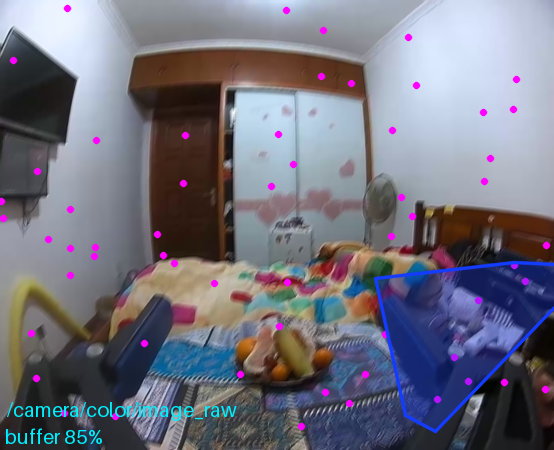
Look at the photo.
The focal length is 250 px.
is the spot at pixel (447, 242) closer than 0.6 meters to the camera no
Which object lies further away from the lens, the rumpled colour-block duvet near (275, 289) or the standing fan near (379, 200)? the standing fan
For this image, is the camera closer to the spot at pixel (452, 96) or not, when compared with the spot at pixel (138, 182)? yes
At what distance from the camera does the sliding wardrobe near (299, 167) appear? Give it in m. roughly 2.36 meters
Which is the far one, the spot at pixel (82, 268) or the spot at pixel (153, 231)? the spot at pixel (153, 231)
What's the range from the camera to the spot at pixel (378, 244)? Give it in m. roughly 2.36 meters
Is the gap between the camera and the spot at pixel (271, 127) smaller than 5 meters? yes
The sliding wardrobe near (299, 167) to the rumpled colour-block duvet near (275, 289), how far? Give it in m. roughly 1.57 meters
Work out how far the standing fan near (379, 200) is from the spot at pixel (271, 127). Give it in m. roughly 1.22 meters
